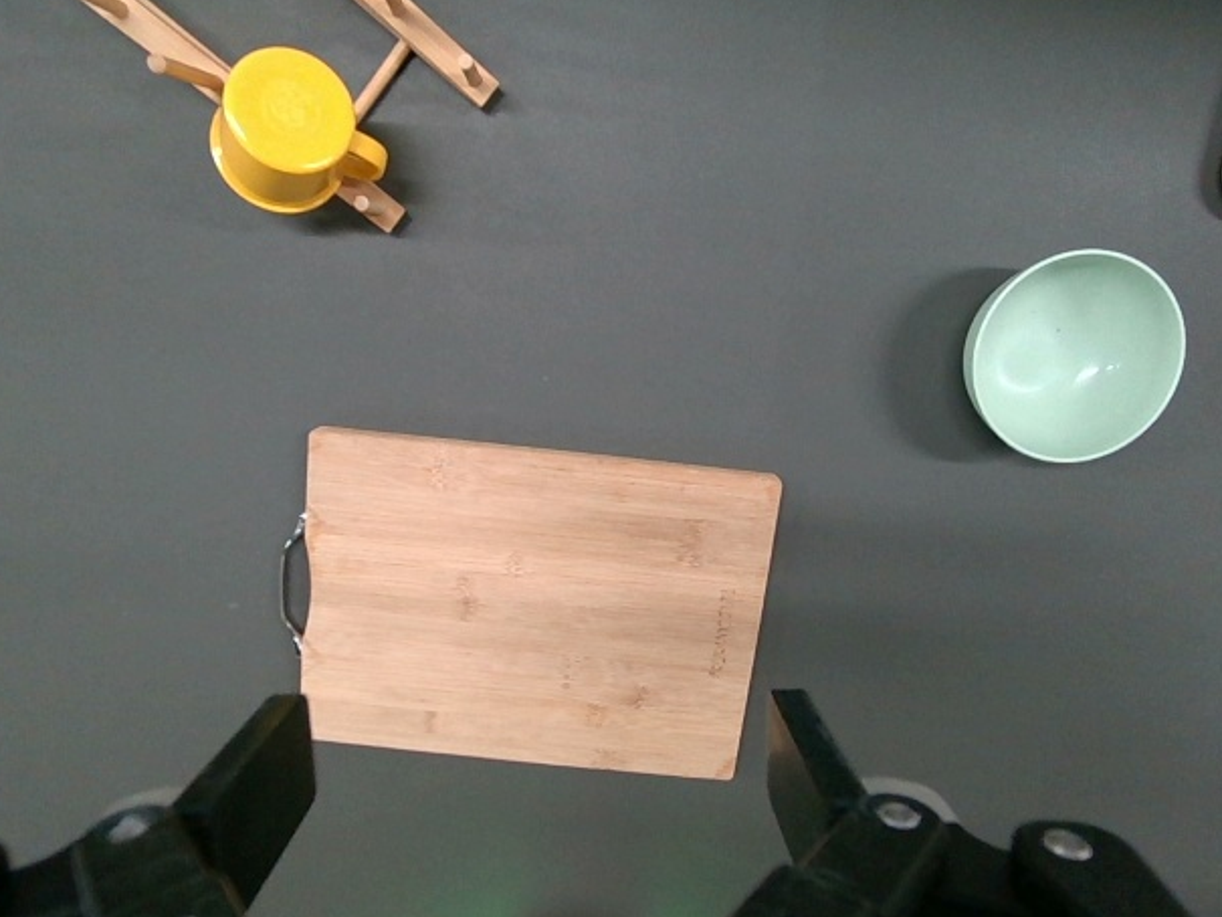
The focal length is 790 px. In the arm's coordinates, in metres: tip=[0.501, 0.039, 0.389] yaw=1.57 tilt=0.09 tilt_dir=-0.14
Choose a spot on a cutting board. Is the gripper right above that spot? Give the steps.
Cutting board: at (536, 600)
Where the gripper would land: (583, 439)
Offset right in the picture ≈ -0.037 m
Offset up in the picture ≈ -0.115 m
Picture right, in the arm's axes = (cos(yaw), sin(yaw)) = (cos(1.57), sin(1.57)) = (0.001, 1.000)
Picture up, in the arm's axes = (-sin(yaw), cos(yaw)) = (-1.000, 0.001)
Move = offset right × picture right + offset up × picture up = -0.037 × (0.001, 1.000) + (-0.115) × (-1.000, 0.001) = (0.115, -0.037) m
Goal = tip + move = (0.501, 0.039) + (0.115, -0.037) = (0.616, 0.002) m
Length of the move = √(0.115² + (-0.037)²) = 0.121 m
Lined up (within 0.02 m)? 0.121 ≥ 0.02, so no
